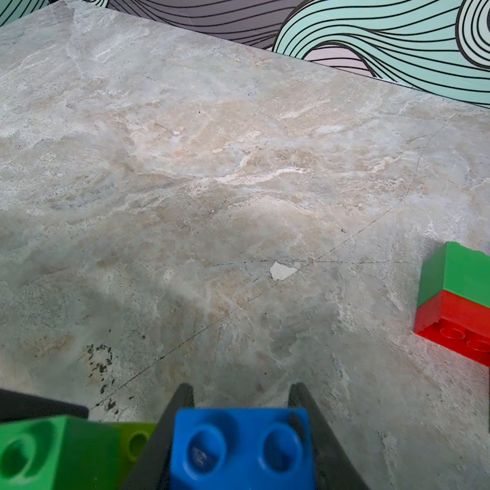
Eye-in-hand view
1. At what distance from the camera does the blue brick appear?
About 59 millimetres.
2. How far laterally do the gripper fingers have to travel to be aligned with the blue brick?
Roughly 1 millimetre to the right.
